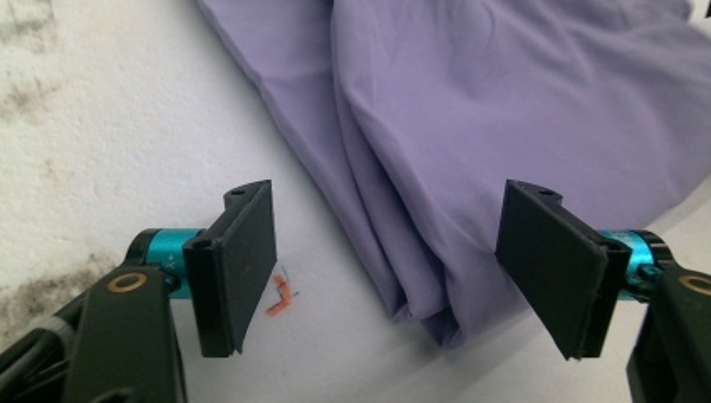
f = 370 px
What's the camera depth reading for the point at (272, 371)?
3.7 inches
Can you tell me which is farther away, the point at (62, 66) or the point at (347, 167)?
the point at (62, 66)
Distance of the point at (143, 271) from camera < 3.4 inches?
yep
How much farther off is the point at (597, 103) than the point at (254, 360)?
2.2 inches
